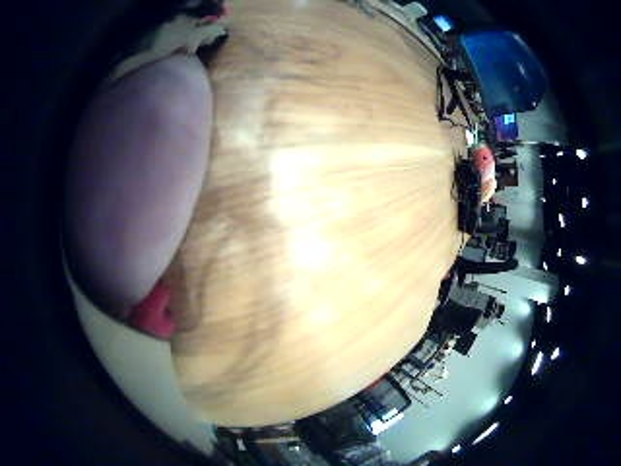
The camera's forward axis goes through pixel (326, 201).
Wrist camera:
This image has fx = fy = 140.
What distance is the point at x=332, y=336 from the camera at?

around 0.078 meters

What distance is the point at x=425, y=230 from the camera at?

around 0.115 meters

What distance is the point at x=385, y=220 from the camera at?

around 0.086 meters

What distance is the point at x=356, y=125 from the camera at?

around 0.070 meters

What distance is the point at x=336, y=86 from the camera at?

around 0.062 meters

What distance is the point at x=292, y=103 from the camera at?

around 0.054 meters

